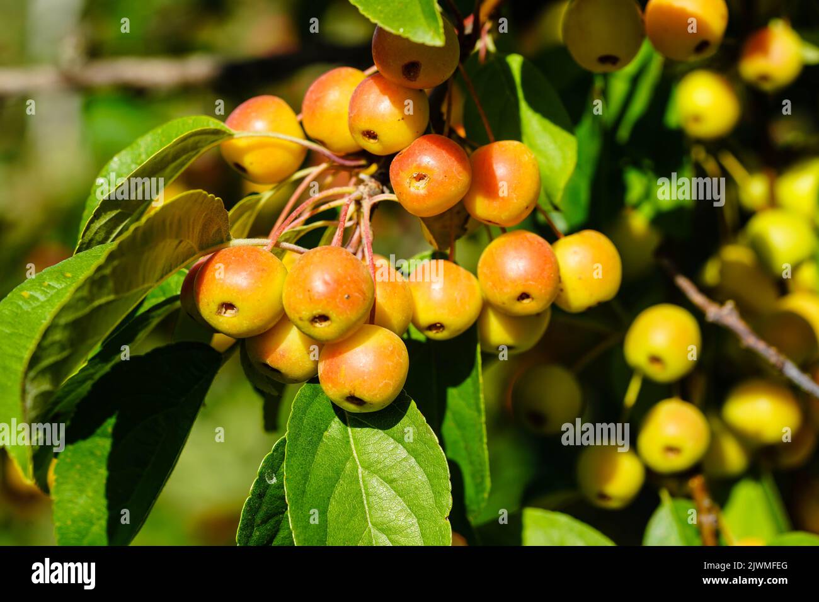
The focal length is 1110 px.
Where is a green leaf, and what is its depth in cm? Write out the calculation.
Location: (128, 443)
Edge pixels: (65, 545), (188, 343)
Span in the image = √((188 - 65)² + (545 - 343)²) = 237 px
Actual span ≈ 5.8 cm
Depth = focal length × actual span / span in the image = 1110 × 5.8 / 237 = 27.2 cm
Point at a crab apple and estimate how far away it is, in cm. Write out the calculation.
Location: (328, 293)
Edge pixels: (319, 340), (336, 247)
Span in the image = √((336 - 319)² + (340 - 247)²) = 95 px
Actual span ≈ 2.0 cm
Depth = focal length × actual span / span in the image = 1110 × 2.0 / 95 = 23.4 cm
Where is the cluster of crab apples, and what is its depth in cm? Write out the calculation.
Location: (361, 286)
Edge pixels: (191, 269), (600, 233)
Span in the image = √((600 - 191)² + (269 - 233)²) = 411 px
Actual span ≈ 9.5 cm
Depth = focal length × actual span / span in the image = 1110 × 9.5 / 411 = 25.7 cm
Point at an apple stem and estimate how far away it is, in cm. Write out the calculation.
Location: (305, 145)
Edge pixels: (235, 132), (366, 163)
Span in the image = √((366 - 235)² + (163 - 132)²) = 135 px
Actual span ≈ 3.4 cm
Depth = focal length × actual span / span in the image = 1110 × 3.4 / 135 = 28.0 cm
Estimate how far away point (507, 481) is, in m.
0.428
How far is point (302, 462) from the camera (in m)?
0.258
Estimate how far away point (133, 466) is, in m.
0.273
